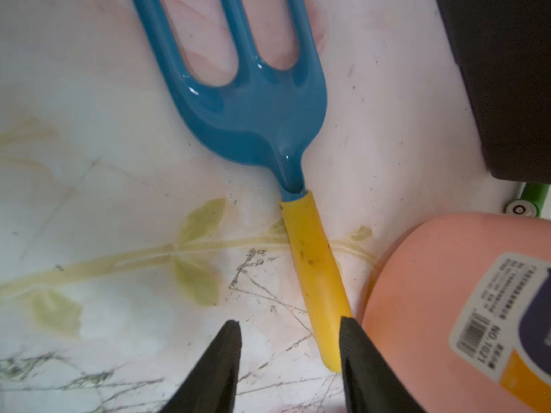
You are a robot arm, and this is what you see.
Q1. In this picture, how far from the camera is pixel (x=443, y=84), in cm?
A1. approximately 16.4 cm

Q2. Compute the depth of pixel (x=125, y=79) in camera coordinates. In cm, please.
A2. approximately 8.8 cm

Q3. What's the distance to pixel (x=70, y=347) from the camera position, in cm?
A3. approximately 9.7 cm

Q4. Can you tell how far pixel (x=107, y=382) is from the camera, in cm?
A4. approximately 10.4 cm

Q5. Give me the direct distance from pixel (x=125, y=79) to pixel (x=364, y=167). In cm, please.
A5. approximately 12.7 cm

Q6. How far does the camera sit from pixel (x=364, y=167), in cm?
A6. approximately 14.4 cm

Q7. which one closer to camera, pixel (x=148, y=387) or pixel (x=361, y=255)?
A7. pixel (x=148, y=387)

